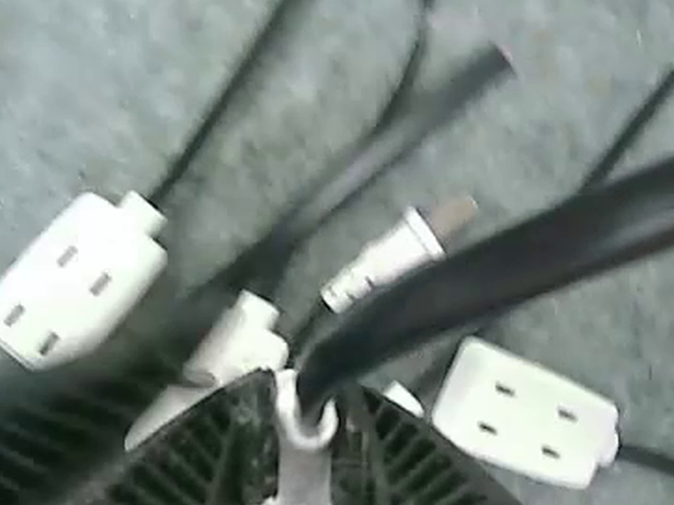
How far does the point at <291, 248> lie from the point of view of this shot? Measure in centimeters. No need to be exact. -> 26 cm.
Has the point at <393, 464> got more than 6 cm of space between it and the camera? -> Yes.
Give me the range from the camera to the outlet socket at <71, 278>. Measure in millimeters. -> 234 mm.
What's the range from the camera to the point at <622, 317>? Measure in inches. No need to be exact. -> 10 in.
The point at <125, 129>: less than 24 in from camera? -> Yes.
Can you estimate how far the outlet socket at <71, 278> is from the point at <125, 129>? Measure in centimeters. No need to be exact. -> 5 cm.
